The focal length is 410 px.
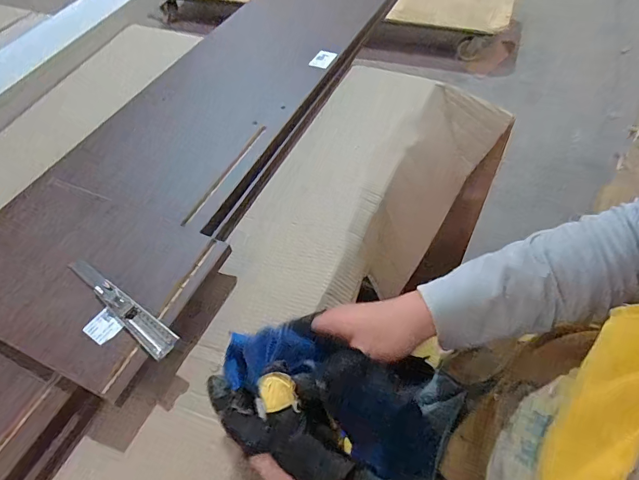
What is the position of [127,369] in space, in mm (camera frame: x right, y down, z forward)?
(-217, 147, 466)

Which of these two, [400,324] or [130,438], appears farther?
[130,438]

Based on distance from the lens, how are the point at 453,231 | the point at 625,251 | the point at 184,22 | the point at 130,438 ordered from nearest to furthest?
the point at 625,251 → the point at 130,438 → the point at 453,231 → the point at 184,22

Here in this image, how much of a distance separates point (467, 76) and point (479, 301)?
2126 millimetres

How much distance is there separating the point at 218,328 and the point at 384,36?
186.4 cm

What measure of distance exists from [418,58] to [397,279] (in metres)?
1.69

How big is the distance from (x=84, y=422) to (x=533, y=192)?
1660 mm

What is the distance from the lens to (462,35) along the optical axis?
201.0 centimetres

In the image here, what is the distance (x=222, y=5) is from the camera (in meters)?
2.25

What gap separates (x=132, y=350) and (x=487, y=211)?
1487 mm

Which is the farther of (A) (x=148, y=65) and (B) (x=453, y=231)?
(A) (x=148, y=65)

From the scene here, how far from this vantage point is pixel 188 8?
89.31 inches

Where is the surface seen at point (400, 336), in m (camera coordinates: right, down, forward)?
(0.067, 0.080, 0.341)

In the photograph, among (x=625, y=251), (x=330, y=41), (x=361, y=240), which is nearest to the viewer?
(x=625, y=251)

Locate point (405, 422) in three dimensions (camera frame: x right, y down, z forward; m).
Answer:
(0.089, 0.188, 0.425)

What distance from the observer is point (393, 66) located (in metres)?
2.11

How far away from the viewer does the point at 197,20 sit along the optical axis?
2347 millimetres

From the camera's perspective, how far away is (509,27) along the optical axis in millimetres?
2126

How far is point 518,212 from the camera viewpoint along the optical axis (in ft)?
5.30

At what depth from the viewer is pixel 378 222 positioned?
0.66 m

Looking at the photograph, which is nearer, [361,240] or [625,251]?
[625,251]

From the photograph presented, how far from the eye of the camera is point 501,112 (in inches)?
33.65

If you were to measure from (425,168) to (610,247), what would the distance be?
46.1 centimetres
